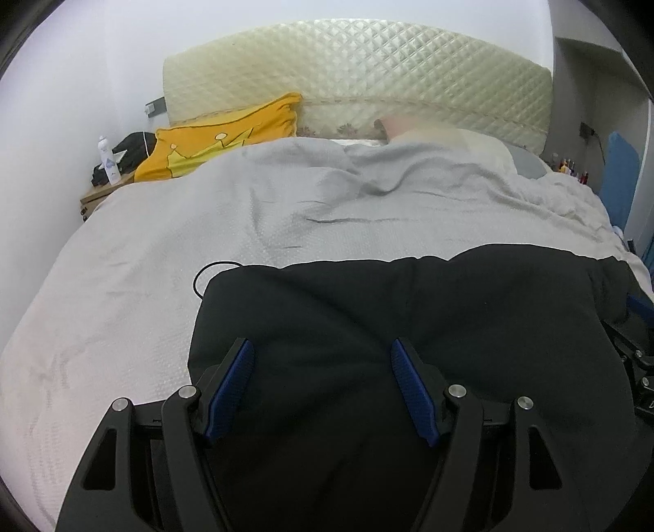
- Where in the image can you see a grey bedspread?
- (245, 213)
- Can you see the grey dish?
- no
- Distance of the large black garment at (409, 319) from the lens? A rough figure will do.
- 0.13 m
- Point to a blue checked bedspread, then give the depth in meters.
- not visible
